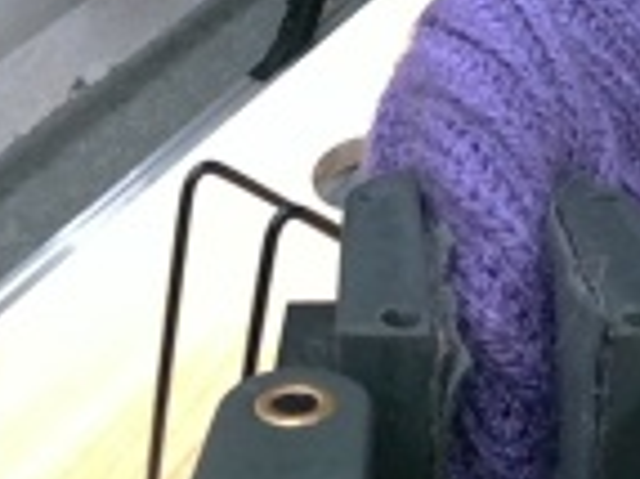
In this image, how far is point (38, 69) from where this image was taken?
1.556 m

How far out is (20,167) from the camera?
1.410 m

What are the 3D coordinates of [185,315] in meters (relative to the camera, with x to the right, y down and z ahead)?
(-0.057, 0.032, 0.424)

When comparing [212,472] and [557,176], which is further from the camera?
[557,176]

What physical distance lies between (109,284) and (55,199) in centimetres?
95.4

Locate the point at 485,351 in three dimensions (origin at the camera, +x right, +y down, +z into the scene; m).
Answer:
(0.016, 0.010, 0.091)

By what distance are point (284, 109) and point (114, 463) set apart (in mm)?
202

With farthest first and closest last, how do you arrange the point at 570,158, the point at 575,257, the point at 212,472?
1. the point at 570,158
2. the point at 575,257
3. the point at 212,472

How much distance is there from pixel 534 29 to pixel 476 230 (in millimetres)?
35

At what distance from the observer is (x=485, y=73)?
114mm

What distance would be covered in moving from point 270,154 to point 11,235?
0.934 m

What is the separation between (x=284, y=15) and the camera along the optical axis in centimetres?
142.0

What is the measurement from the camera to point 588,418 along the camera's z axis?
0.266ft

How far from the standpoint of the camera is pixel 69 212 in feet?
4.381

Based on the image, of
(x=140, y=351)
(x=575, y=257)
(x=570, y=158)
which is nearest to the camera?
(x=575, y=257)

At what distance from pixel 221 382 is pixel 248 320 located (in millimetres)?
32

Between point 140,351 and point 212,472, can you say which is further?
point 140,351

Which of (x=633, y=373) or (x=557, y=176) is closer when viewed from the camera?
(x=633, y=373)

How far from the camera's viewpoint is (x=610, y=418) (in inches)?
3.07

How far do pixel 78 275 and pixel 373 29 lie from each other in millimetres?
208

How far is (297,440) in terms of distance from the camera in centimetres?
6.8

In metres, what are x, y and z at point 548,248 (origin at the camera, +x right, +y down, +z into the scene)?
(0.023, 0.001, 0.095)

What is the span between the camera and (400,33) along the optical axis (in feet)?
1.724
